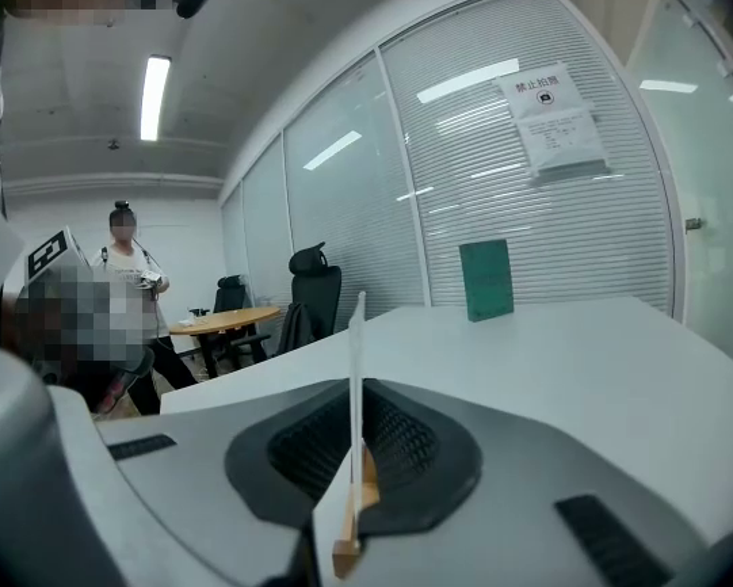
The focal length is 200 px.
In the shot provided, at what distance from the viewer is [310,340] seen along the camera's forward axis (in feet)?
3.284

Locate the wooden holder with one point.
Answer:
[351, 526]

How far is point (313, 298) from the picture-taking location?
3.818 feet

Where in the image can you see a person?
(130,271)

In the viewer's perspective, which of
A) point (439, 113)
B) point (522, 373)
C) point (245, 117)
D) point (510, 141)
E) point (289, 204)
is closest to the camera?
point (522, 373)

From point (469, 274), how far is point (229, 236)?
11.441 feet

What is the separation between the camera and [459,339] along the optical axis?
52.7cm

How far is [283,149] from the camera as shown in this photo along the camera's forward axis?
1.566 metres

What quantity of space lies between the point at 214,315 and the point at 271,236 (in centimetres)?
100.2

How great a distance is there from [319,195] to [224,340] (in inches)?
86.36

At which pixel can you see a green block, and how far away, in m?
[485, 279], 0.618 m

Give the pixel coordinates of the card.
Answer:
[355,366]

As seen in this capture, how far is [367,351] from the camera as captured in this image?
55.5 cm

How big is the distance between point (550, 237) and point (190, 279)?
4.366 meters

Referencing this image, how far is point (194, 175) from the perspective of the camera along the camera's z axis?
8.670 ft

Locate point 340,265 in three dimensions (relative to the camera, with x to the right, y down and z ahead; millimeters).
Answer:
(-172, -189, 1338)

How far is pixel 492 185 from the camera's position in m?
0.699

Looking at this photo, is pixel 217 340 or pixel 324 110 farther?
pixel 217 340

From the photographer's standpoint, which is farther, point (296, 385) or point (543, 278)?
point (543, 278)

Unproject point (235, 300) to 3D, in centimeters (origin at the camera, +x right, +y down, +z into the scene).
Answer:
(-191.6, 11.7, 268.0)

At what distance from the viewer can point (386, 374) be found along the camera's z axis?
0.416 m
